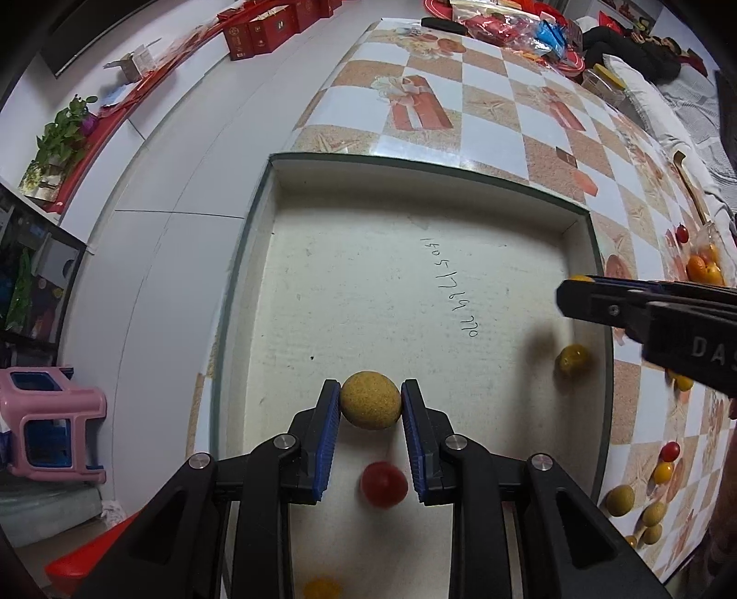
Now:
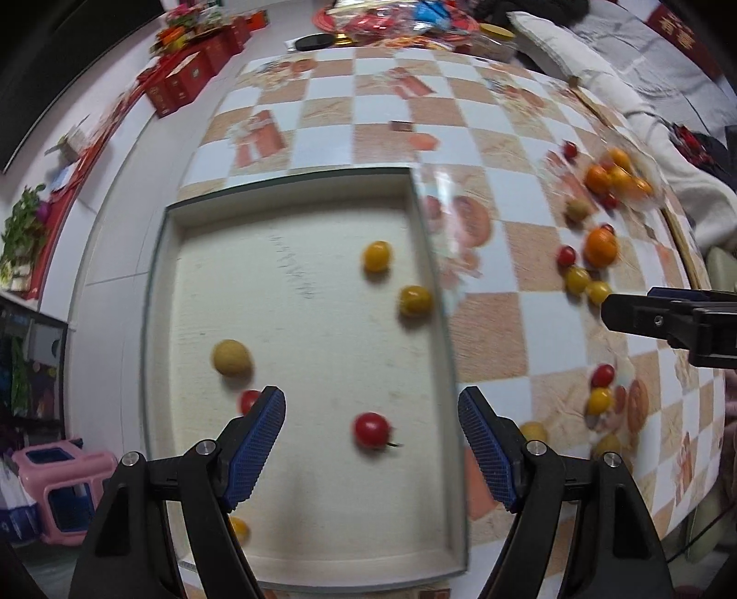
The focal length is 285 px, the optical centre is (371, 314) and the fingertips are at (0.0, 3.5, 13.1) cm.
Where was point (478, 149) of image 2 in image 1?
[625, 208]
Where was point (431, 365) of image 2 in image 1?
[574, 428]
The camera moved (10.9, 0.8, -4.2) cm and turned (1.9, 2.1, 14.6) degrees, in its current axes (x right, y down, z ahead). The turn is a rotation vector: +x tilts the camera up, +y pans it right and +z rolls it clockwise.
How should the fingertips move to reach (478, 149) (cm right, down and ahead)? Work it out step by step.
Same point in image 1: (625, 208)
Lens distortion: too large to triangulate
Estimated depth ≈ 24.5 cm
Right of the camera ≈ 11.1 cm
Down from the camera ≈ -17.2 cm
From the fingertips = (right, down, depth) − fingertips = (11.1, -17.2, 24.5) − (0.0, 3.5, 13.1) = (11.1, -20.7, 11.4) cm
Between the fingers? no
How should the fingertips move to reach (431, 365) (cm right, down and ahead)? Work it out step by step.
Same point in image 1: (574, 428)
Lens distortion: too large to triangulate
Estimated depth ≈ 18.8 cm
Right of the camera ≈ 4.1 cm
Down from the camera ≈ 3.5 cm
From the fingertips = (right, down, depth) − fingertips = (4.1, 3.5, 18.8) − (0.0, 3.5, 13.1) = (4.1, 0.0, 5.7) cm
Between the fingers? no
